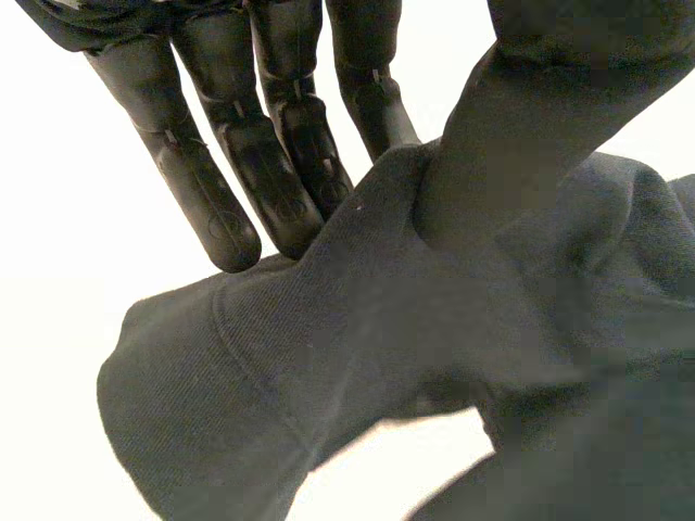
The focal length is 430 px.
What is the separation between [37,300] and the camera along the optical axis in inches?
19.50

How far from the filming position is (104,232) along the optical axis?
0.525 meters

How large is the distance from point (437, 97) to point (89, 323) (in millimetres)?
592

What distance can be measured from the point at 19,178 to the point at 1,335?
0.184m

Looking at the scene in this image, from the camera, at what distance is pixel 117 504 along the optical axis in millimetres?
509

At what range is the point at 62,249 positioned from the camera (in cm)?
50.8

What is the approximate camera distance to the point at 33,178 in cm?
50.4

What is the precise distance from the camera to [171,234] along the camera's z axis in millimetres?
552

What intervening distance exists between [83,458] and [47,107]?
16.70 inches

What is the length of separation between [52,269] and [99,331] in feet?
0.298

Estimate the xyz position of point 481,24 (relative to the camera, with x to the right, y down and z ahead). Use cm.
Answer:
(22.2, -40.0, 70.5)

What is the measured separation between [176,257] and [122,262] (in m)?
0.064

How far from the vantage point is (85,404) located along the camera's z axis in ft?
1.654

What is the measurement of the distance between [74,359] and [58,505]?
0.165 metres

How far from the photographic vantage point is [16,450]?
0.478 meters

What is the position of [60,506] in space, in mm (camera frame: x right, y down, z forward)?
(-333, 280, 489)

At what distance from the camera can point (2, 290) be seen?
48.4cm

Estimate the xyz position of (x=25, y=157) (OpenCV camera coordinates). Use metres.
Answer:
(-0.385, -0.127, 0.503)
